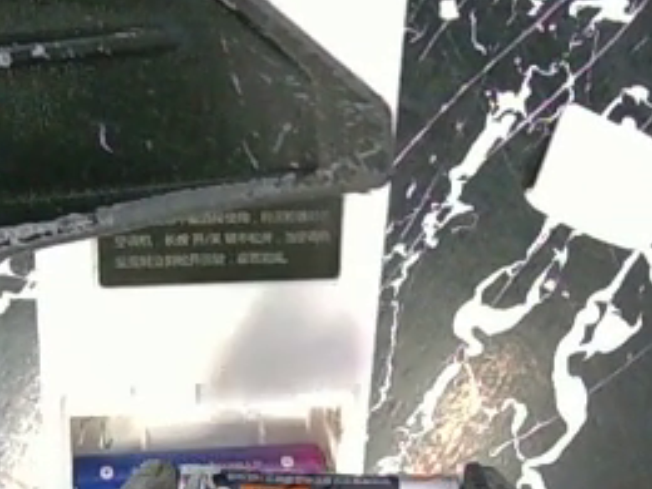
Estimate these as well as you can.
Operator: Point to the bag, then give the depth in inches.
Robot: I'd need a view that shows the bag, and this one doesn't.
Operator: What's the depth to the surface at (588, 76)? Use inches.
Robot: From the viewpoint of this photo, the surface at (588, 76) is 13.0 inches away.
